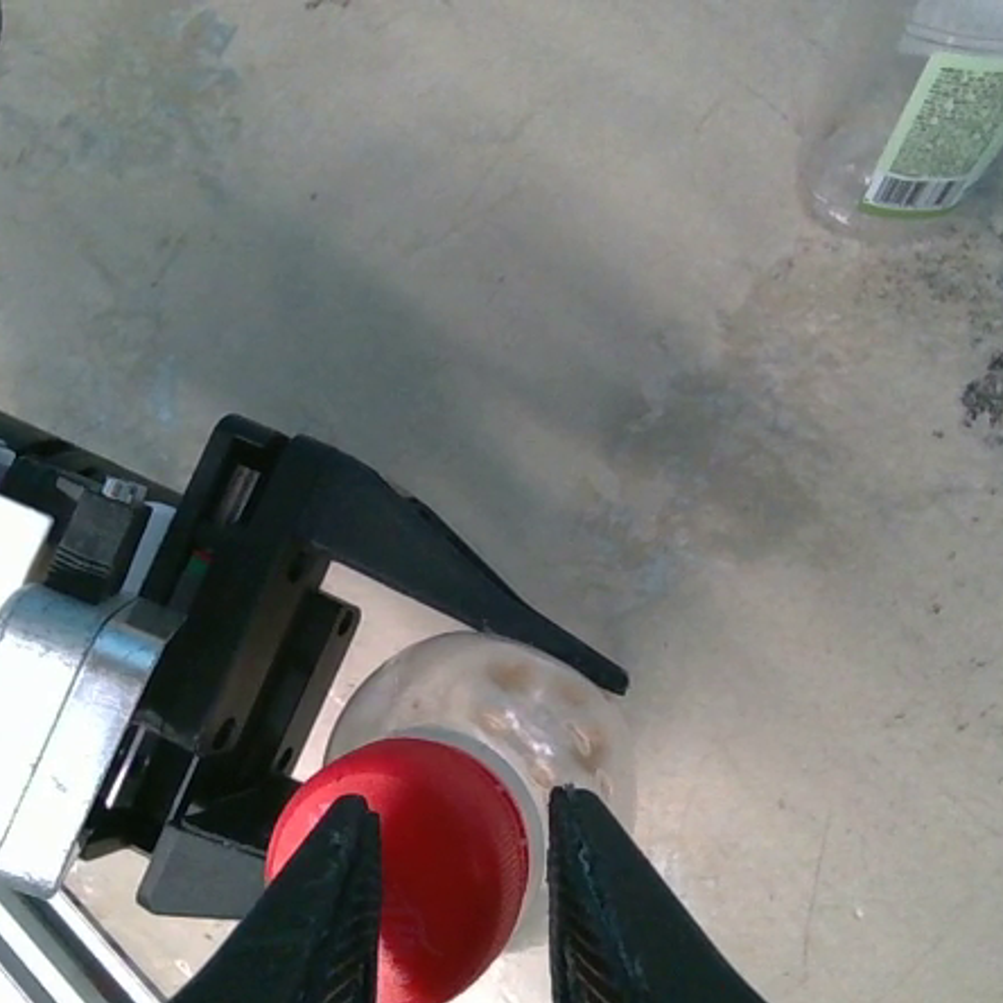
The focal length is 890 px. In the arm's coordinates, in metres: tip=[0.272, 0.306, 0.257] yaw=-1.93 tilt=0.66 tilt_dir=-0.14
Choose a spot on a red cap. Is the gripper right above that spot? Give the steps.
Red cap: pixel (450, 825)
Where the gripper would land: (482, 824)
Offset right in the image: about -0.004 m
Offset up in the image: about 0.000 m
Image right, in the arm's axes = (cos(yaw), sin(yaw)) = (cos(-1.93), sin(-1.93)) = (-0.352, -0.936)
Image up, in the arm's axes = (-sin(yaw), cos(yaw)) = (0.936, -0.352)
Move = offset right * image right + offset up * image up = -0.004 * (-0.352, -0.936) + 0.000 * (0.936, -0.352) = (0.001, 0.004) m
Target = tip + move = (0.272, 0.306) + (0.001, 0.004) = (0.273, 0.310) m
Distance to move = sqrt(0.001^2 + 0.004^2) = 0.004 m
Lined up (within 0.02 m)? 0.004 < 0.02, so yes
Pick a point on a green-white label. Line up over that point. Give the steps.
Green-white label: pixel (967, 102)
Where the gripper would land: (482, 824)
Offset right in the image: about 0.118 m
Offset up in the image: about 0.176 m
Image right, in the arm's axes = (cos(yaw), sin(yaw)) = (cos(-1.93), sin(-1.93)) = (-0.352, -0.936)
Image up, in the arm's axes = (-sin(yaw), cos(yaw)) = (0.936, -0.352)
Move = offset right * image right + offset up * image up = 0.118 * (-0.352, -0.936) + 0.176 * (0.936, -0.352) = (0.123, -0.172) m
Target = tip + move = (0.272, 0.306) + (0.123, -0.172) = (0.395, 0.134) m
Distance to move = sqrt(0.123^2 + (-0.172)^2) = 0.211 m
Lined up before moving (within 0.02 m)? 0.211 >= 0.02, so no
